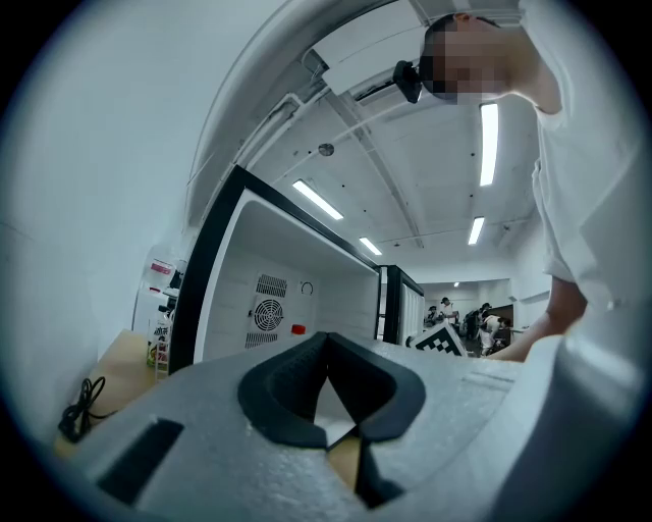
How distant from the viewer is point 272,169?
9.451 feet

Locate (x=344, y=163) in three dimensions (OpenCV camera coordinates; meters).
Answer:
(0.332, -1.769, 2.601)

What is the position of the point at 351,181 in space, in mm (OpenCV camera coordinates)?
(518, -1590, 2992)

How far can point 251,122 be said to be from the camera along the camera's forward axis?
5.867 feet

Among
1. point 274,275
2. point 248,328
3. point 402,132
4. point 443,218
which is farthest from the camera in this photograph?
point 443,218

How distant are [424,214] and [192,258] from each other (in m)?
4.189

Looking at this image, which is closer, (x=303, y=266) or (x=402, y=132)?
(x=303, y=266)

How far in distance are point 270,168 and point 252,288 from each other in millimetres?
3332

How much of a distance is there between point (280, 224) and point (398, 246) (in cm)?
524.5

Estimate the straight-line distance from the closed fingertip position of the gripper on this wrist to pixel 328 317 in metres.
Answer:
0.380

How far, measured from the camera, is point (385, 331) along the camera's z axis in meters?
0.352

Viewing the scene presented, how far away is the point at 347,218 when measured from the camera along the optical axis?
13.804 feet

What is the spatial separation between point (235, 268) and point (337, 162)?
2938mm

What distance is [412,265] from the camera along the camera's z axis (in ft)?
16.887

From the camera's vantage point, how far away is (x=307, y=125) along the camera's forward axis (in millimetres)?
1982

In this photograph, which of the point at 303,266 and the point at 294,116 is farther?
the point at 294,116

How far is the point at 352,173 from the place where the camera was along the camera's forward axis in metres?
2.786

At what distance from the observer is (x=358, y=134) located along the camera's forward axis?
189.3 centimetres

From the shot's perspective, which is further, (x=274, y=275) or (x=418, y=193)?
(x=418, y=193)

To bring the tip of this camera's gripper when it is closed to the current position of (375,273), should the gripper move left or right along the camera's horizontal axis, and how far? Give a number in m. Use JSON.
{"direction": "right", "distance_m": 0.125}

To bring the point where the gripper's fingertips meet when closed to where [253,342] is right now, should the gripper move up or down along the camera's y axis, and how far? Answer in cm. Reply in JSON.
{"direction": "down", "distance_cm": 15.8}

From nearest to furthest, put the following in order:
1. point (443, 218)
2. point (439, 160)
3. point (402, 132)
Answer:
point (402, 132) < point (439, 160) < point (443, 218)

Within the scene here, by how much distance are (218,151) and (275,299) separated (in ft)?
9.978

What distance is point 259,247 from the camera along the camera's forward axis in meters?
0.310

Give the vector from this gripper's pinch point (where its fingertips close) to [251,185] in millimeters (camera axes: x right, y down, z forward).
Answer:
(-97, -140, 51)

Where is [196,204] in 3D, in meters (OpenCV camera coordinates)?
(-3.346, -1.378, 3.117)

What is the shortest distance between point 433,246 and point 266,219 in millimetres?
5584
